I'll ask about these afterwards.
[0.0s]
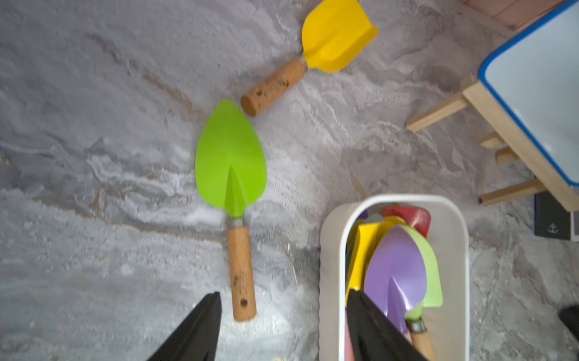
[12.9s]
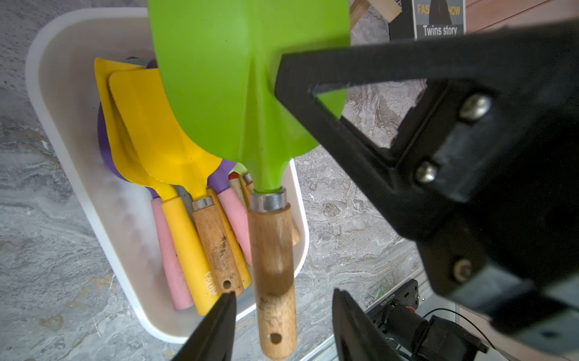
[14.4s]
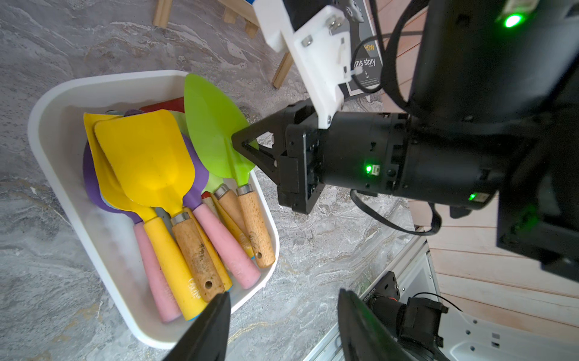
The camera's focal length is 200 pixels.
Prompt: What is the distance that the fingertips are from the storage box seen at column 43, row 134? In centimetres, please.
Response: 21.5 cm

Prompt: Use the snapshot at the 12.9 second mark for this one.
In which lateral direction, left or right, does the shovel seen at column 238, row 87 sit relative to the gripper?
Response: left

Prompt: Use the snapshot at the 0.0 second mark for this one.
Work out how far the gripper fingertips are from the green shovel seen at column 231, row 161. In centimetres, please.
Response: 14.1 cm

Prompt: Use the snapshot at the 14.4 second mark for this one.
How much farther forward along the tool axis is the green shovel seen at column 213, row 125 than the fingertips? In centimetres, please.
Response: 13.1 cm

